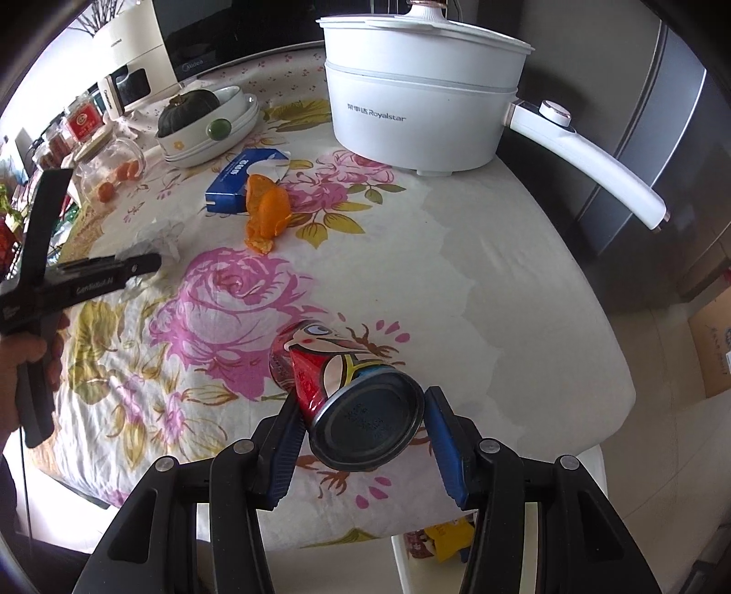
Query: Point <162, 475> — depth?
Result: 2 inches
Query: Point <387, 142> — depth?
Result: 10 inches
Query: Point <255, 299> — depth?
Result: 9 inches
